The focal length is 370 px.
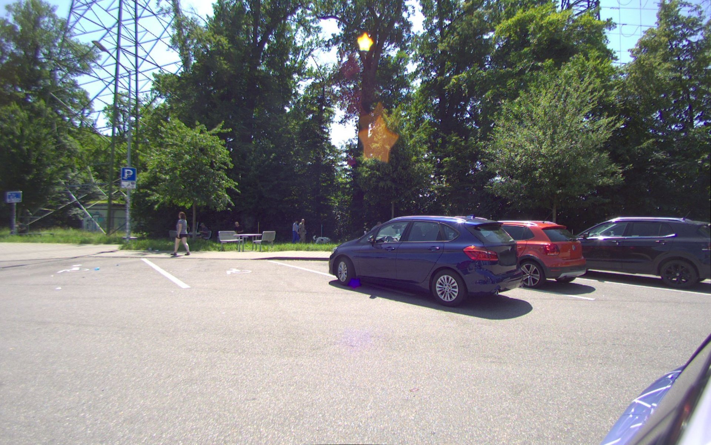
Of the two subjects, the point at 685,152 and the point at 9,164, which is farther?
the point at 9,164

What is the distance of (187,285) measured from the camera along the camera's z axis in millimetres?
8071

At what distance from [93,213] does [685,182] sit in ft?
158

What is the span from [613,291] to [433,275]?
4195 mm

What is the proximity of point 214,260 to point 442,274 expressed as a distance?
9.11 metres

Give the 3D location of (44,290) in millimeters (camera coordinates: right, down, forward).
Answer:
(-6308, 1419, 7564)

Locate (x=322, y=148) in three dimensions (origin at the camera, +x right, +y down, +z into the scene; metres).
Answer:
(-2.01, -4.83, 26.32)

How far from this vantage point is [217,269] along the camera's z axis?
35.0 ft

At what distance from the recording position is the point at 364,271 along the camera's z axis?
25.8 feet

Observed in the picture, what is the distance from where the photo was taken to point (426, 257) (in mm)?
6771

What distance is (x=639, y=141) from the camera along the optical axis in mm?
20542

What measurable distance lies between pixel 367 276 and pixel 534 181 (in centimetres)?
1392

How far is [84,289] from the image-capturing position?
748 centimetres

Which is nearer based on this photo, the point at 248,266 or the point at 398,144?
the point at 248,266

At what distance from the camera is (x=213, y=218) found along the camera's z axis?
97.0ft

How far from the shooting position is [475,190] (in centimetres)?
2413

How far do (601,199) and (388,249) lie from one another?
49.8ft

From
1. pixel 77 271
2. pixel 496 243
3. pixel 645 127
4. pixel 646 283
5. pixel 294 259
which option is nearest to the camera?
pixel 496 243

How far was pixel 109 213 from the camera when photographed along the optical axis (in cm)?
3711

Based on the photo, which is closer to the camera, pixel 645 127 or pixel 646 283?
pixel 646 283

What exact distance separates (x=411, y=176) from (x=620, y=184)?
11392 millimetres

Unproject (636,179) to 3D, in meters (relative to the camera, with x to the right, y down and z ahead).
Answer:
(15.49, -2.02, 19.91)

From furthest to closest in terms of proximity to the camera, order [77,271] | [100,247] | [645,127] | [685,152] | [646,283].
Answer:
[645,127] > [685,152] > [100,247] > [77,271] > [646,283]
